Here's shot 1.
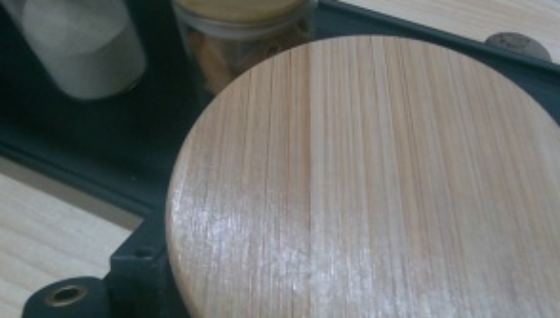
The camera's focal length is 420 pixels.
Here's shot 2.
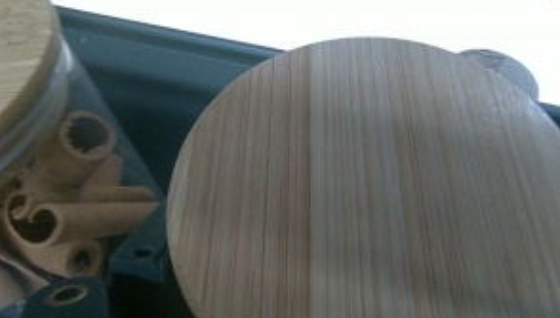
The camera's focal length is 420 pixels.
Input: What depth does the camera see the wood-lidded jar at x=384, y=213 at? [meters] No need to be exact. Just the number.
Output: 0.06
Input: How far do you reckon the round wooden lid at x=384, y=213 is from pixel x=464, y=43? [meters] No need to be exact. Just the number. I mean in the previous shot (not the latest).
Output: 0.25
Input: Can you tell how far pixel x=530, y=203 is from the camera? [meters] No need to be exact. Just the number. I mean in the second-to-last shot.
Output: 0.06
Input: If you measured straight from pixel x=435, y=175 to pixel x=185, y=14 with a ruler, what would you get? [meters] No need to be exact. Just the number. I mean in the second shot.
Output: 0.22
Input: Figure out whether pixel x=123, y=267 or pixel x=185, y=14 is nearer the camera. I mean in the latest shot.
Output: pixel x=123, y=267
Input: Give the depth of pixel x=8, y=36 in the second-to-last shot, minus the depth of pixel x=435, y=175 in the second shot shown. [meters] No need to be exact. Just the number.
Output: 0.24
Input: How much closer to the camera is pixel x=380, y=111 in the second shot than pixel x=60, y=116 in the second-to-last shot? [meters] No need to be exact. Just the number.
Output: 0.19
